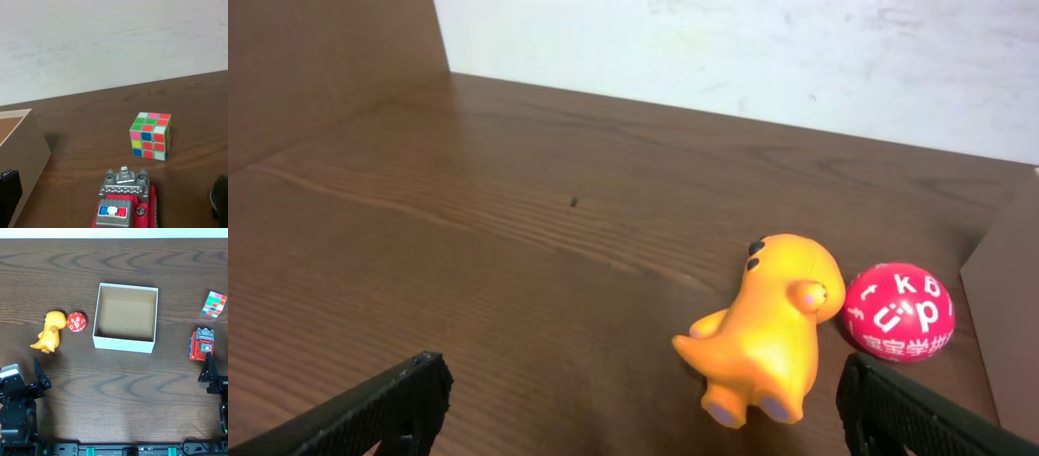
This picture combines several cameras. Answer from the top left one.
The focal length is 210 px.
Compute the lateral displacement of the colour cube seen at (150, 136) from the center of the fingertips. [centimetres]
right: 5.3 cm
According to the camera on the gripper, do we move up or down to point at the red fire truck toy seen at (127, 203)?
down
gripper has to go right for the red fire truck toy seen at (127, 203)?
yes
